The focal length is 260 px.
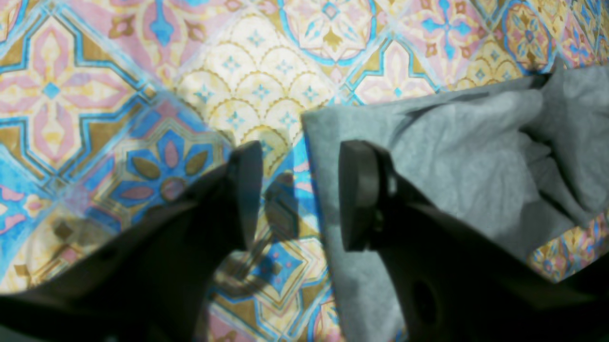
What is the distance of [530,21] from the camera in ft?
0.93

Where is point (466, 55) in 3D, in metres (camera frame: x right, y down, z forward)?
(0.154, -0.117, 0.252)

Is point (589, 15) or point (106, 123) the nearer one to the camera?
point (106, 123)

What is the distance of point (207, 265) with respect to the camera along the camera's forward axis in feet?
0.28

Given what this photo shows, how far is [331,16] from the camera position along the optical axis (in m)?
0.21

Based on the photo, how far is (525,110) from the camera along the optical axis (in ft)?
0.82

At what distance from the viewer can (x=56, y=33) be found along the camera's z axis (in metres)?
0.15

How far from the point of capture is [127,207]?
0.526ft

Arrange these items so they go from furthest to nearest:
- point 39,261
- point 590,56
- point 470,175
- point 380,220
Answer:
point 590,56, point 470,175, point 39,261, point 380,220

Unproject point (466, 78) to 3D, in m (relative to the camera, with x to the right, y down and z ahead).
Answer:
(0.154, -0.094, 0.252)

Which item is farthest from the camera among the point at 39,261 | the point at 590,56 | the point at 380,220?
the point at 590,56

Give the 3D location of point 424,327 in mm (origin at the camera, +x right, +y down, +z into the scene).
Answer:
(33, 45, 75)

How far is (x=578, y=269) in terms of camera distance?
30.6cm

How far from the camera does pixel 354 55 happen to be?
21.3 centimetres

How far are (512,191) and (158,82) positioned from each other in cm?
31.1

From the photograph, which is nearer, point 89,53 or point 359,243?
point 359,243

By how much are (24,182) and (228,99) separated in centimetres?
12.6

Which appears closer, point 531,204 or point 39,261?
point 39,261

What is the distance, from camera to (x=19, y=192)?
0.14m

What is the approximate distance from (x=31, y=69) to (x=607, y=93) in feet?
1.77

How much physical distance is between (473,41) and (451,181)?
14.9cm

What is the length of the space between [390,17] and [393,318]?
0.26 metres

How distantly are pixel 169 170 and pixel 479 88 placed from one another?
288 millimetres
